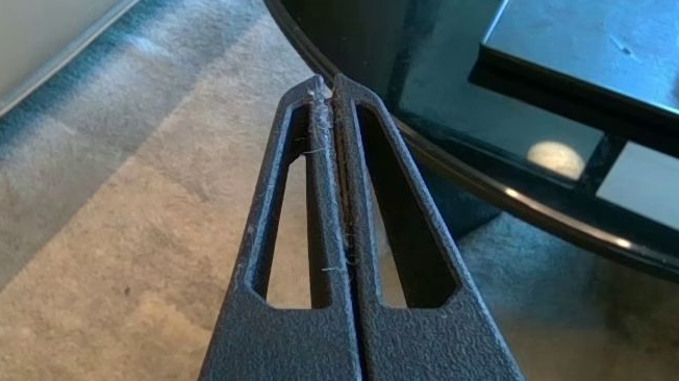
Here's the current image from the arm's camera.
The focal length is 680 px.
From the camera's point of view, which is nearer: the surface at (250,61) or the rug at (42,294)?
The rug at (42,294)

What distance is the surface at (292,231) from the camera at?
96.5 centimetres

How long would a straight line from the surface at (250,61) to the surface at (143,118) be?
22.4 centimetres

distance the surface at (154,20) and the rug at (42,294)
59.6 centimetres

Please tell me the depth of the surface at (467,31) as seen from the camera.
60.0 centimetres

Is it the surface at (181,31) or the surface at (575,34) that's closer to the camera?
The surface at (575,34)

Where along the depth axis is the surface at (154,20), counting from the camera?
124.9 centimetres

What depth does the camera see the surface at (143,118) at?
109.5 centimetres

